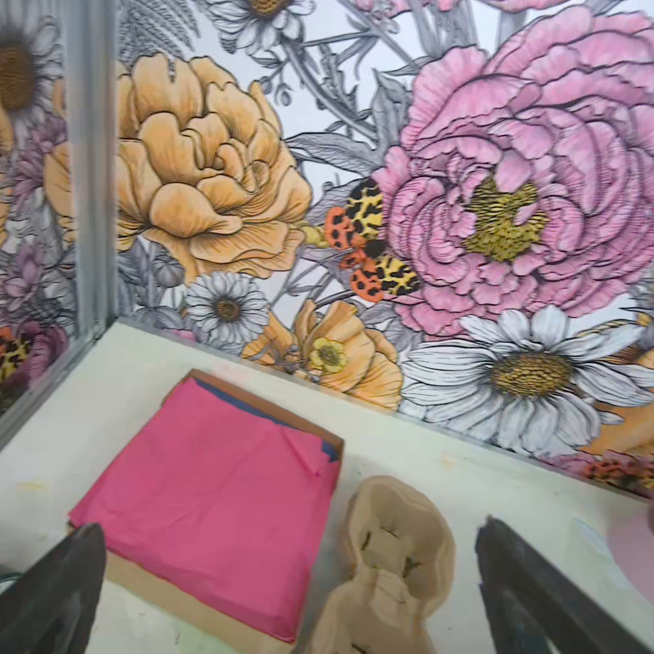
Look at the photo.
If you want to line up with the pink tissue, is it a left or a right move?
left

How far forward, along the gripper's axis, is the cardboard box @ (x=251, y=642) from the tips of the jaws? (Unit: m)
0.107 m

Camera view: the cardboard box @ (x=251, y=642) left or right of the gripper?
left

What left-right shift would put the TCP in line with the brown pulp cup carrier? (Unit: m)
0.068 m right

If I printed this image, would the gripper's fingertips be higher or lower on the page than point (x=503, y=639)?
higher

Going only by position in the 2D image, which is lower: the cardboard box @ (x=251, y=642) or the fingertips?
the cardboard box @ (x=251, y=642)

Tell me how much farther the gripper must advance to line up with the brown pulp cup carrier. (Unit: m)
0.119 m

